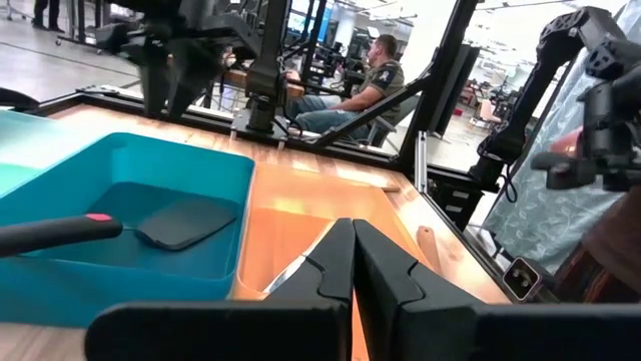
Locate the handle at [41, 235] relative to the gripper fingertips. Express the answer as x, y, z in inches on the camera axes x right, y down, z forward.

(-7.9, 0.6, 4.2)

